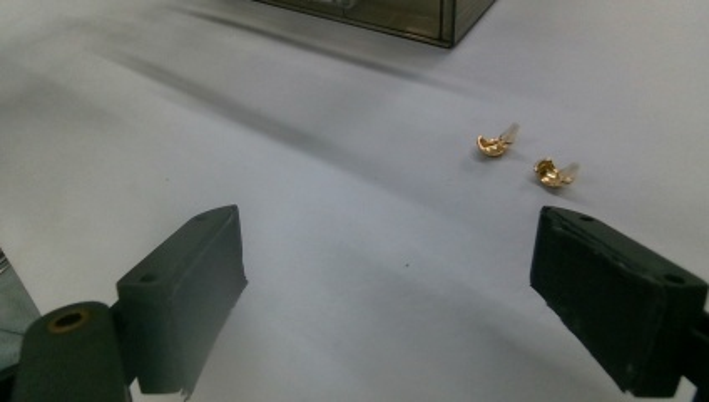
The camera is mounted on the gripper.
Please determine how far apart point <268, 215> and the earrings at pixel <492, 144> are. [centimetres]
10.6
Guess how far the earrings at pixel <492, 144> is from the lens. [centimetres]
16.2
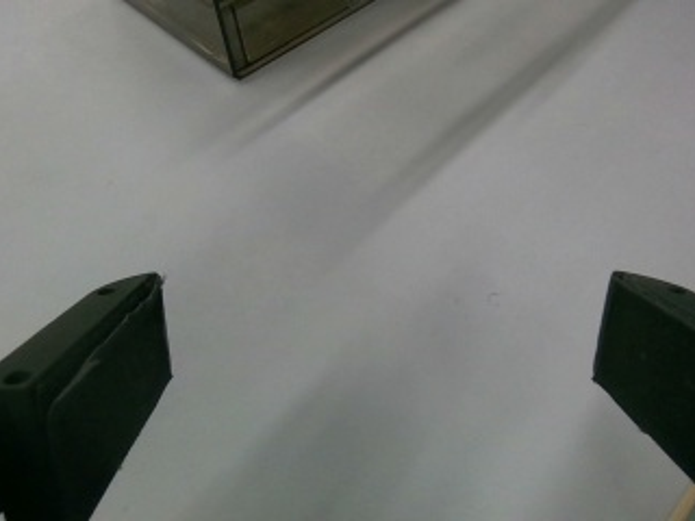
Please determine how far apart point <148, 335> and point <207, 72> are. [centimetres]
18.5
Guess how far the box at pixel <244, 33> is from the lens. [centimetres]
21.1
